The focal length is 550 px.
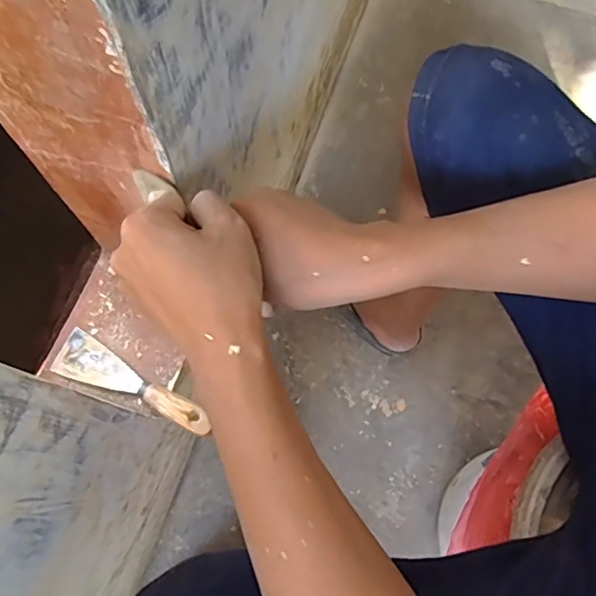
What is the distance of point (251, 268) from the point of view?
0.318 meters

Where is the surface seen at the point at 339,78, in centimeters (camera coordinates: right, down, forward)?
(7.8, -41.4, 104.4)

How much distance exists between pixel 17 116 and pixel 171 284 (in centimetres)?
15.9

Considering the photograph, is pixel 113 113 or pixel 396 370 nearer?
pixel 113 113

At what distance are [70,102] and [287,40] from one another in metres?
0.286

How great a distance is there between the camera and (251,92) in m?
0.470

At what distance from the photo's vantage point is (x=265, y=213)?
0.355 m

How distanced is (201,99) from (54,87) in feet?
0.303

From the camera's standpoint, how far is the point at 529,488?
492 millimetres

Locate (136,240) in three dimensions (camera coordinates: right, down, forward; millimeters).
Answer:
(-92, -33, 316)

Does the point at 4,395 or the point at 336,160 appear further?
the point at 336,160

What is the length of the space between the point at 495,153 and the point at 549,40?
33.77 inches

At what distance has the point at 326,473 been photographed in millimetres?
293

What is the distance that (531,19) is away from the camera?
108.7 centimetres

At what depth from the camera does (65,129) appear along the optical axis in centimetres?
35.3

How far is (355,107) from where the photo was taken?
103.4 centimetres

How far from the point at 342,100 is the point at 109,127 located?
2.542 feet

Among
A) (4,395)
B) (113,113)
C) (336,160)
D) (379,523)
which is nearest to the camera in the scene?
(4,395)

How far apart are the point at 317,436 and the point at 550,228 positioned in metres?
0.592

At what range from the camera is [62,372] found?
0.550 m

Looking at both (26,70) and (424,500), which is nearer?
(26,70)

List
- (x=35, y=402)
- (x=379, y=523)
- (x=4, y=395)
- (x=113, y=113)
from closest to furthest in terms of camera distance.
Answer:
(x=4, y=395)
(x=35, y=402)
(x=113, y=113)
(x=379, y=523)

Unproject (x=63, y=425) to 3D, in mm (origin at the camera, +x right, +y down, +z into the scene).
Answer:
(-134, 73, 316)
